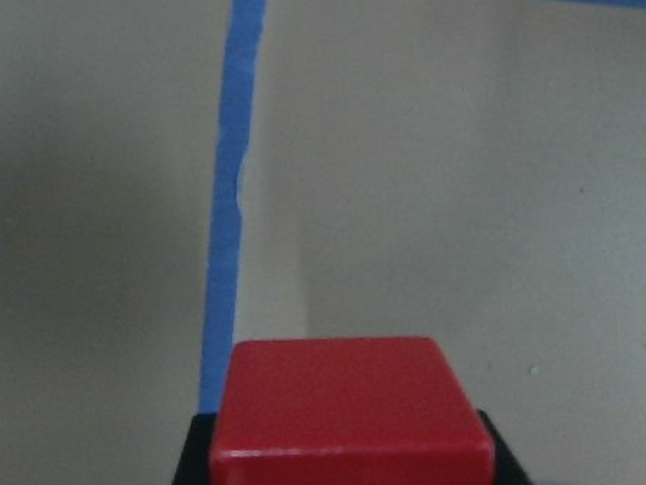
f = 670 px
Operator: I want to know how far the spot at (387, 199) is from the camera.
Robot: The spot at (387, 199) sits about 21.7 centimetres away.
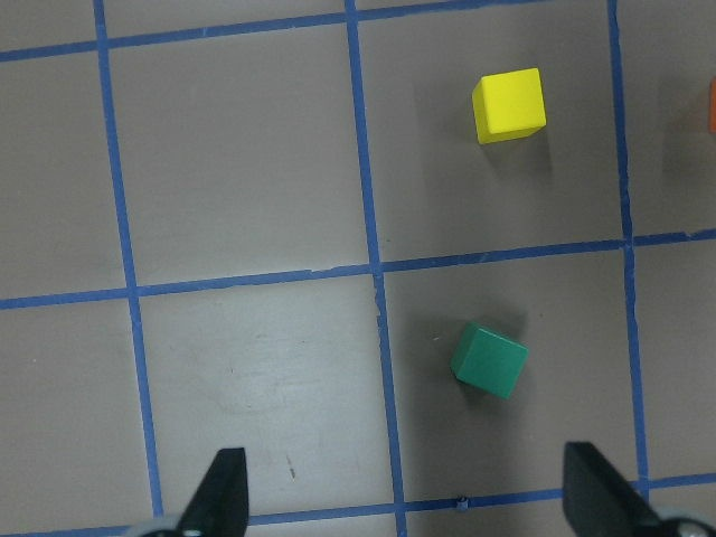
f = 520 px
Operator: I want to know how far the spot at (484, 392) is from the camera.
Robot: The spot at (484, 392) sits about 51.3 centimetres away.
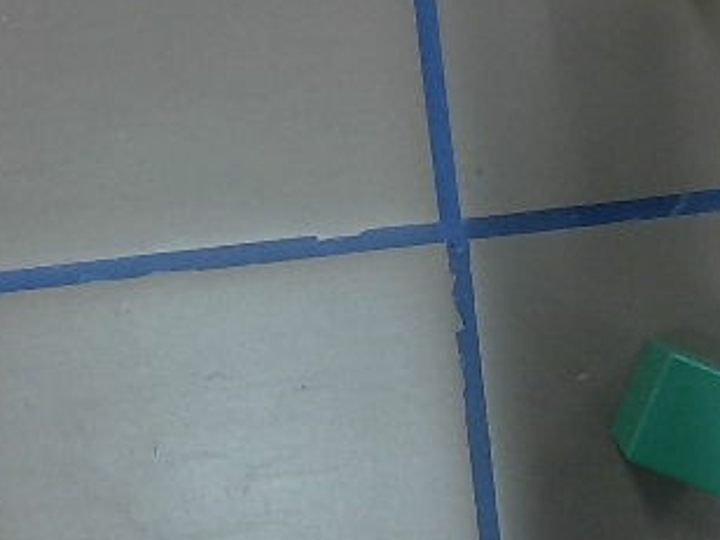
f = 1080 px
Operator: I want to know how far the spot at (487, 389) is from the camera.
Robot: The spot at (487, 389) sits about 50.8 centimetres away.
